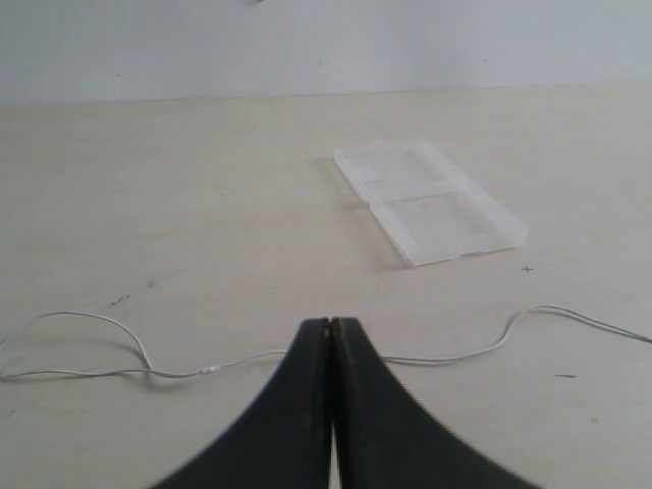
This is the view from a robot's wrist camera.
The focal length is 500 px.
I'd like the distance from the camera to the spot at column 204, row 79. (Unit: cm) -> 63.5 cm.
Let me know how far beyond the spot at column 21, row 344 the spot at column 24, row 183 sits along the viewing direction. (Unit: cm) -> 14.3 cm.
Identify the one closer to the camera: the case at column 434, row 200 or the spot at column 224, row 389. -> The spot at column 224, row 389.
distance camera the spot at column 404, row 399
(Unit: cm) -> 8.1 cm.
